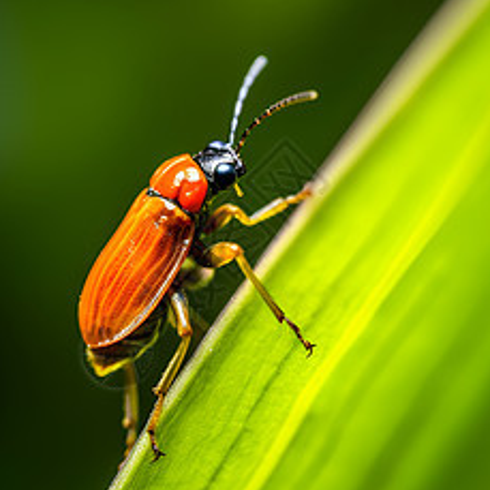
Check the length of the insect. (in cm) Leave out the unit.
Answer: 1.4
